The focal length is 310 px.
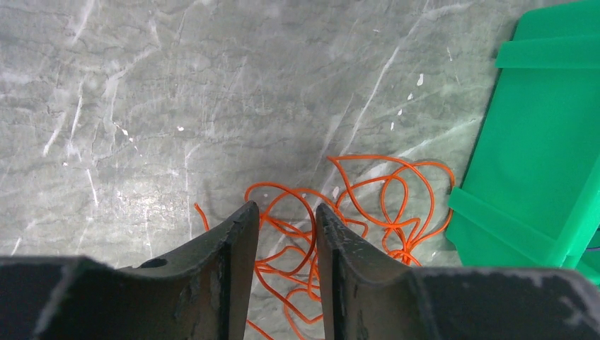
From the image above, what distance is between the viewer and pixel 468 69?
0.597 feet

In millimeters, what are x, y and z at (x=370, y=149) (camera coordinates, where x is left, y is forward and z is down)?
(-43, 185, -14)

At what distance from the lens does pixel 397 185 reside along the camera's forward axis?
7.75 inches

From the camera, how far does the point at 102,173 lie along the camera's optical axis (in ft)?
0.514

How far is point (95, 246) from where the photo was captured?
0.168m

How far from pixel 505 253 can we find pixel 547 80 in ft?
0.302

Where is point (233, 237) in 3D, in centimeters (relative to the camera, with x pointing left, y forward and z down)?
(2.1, 9.7, 2.1)

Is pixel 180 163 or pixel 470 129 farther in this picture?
pixel 470 129

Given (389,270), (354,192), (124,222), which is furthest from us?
(354,192)

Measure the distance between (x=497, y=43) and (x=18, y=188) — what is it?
273mm

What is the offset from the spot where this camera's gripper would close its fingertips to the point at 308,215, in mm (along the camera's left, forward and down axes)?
(-12, 41, 10)

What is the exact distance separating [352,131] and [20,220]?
0.183m

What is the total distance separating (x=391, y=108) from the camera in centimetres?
17.9

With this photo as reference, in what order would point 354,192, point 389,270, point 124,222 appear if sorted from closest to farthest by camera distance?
point 389,270
point 124,222
point 354,192

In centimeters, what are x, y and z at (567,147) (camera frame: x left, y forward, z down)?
(-12.4, 14.0, -1.1)

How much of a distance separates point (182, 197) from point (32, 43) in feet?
0.313

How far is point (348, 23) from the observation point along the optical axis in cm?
15.9

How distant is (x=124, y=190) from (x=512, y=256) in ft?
0.680

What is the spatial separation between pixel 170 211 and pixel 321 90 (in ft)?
0.352

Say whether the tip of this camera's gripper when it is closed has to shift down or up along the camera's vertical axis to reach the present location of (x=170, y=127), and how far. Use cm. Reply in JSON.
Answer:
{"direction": "up", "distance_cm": 4.0}

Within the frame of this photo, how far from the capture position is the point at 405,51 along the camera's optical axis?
0.170m

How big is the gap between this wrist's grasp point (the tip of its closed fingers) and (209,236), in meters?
0.055

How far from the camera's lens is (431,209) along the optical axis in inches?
7.31

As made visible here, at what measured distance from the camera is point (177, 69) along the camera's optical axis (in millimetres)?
149

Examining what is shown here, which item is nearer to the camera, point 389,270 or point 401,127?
point 389,270

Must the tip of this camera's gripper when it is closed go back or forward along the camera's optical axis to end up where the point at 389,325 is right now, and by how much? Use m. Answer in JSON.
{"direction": "back", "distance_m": 0.111}
